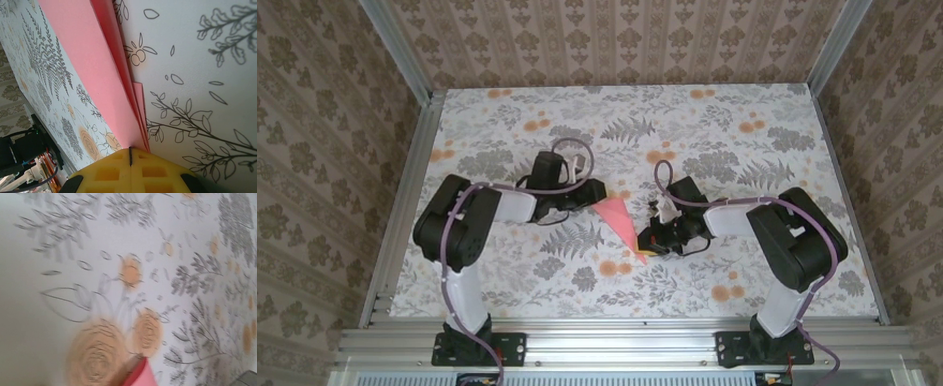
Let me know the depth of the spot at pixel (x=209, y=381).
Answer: roughly 21.4 cm
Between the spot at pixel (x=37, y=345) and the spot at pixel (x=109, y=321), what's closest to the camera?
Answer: the spot at pixel (x=37, y=345)
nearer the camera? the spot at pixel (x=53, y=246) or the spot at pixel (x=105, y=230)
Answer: the spot at pixel (x=53, y=246)
